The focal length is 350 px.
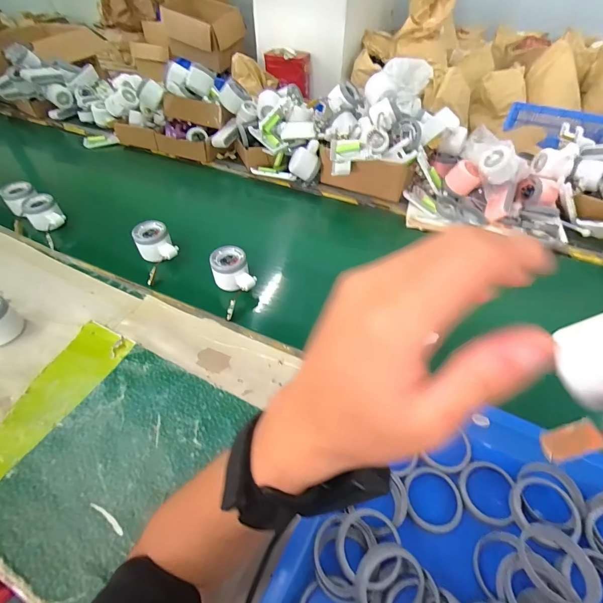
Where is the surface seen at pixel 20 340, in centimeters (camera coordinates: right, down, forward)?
(-40.8, 5.7, 50.1)

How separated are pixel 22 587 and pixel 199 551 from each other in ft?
0.669

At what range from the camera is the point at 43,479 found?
1.231ft

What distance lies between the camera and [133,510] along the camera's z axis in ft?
1.178

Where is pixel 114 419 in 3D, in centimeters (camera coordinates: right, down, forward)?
(-22.9, 14.5, 42.2)

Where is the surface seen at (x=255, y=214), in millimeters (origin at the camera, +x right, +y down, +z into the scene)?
(-142, -265, 1054)

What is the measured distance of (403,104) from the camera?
2291mm

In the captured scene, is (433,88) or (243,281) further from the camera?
(433,88)

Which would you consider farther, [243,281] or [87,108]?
[87,108]

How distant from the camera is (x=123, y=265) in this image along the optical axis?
1243mm

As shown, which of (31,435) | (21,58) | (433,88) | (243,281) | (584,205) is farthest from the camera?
(433,88)

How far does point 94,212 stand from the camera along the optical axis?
1.089 meters

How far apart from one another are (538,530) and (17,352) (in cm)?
66.8

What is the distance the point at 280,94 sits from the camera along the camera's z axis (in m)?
0.804

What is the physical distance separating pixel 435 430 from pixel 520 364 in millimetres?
37

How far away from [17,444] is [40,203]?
44.9 centimetres

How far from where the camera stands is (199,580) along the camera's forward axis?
25.4 centimetres

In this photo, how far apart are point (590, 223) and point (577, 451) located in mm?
631

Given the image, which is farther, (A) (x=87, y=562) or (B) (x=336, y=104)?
(B) (x=336, y=104)

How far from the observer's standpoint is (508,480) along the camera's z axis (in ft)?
1.178

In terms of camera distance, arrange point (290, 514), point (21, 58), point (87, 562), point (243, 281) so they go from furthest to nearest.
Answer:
point (21, 58) → point (243, 281) → point (87, 562) → point (290, 514)

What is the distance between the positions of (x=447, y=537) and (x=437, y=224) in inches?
20.49

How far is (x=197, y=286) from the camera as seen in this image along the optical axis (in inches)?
48.23
